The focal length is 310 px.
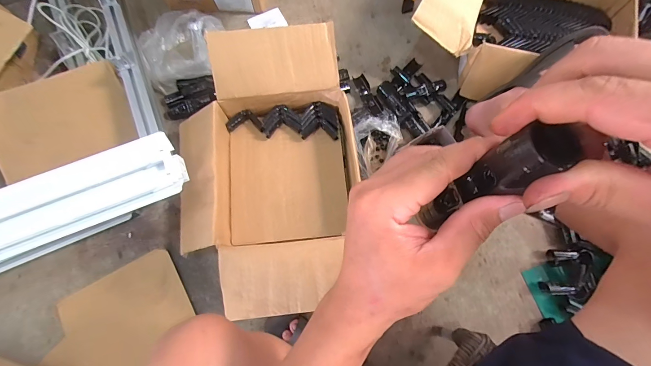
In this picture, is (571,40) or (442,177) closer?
(442,177)

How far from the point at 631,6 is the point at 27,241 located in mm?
1246

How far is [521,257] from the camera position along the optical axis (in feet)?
2.27

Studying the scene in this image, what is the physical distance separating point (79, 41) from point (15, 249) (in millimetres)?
743

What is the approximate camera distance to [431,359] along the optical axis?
0.64 metres

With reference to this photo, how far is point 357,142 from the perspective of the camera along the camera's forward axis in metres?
0.75

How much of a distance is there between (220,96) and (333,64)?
0.25m

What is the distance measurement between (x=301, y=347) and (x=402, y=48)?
0.83 m

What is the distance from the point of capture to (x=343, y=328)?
21.3 cm

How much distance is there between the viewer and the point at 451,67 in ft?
2.70

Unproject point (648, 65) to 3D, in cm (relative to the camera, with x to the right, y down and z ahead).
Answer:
(13.7, -5.0, 13.3)

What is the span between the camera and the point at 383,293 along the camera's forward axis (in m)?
0.20

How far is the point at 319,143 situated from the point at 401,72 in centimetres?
30.7

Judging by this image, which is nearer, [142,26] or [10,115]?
[10,115]

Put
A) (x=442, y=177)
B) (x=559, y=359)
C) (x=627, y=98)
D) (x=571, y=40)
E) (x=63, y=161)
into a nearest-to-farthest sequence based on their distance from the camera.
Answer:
(x=627, y=98)
(x=442, y=177)
(x=559, y=359)
(x=571, y=40)
(x=63, y=161)

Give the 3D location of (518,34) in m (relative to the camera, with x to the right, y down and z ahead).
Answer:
(0.483, -0.371, 0.785)

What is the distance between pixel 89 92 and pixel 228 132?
13.34 inches

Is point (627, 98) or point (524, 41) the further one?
point (524, 41)

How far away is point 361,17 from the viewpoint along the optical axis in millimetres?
898

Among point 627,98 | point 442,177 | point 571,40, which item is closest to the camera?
point 627,98

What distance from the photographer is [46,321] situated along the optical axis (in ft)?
2.25

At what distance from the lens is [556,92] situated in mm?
148

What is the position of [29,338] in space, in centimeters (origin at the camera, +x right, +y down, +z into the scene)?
(-64.5, 34.1, 68.0)
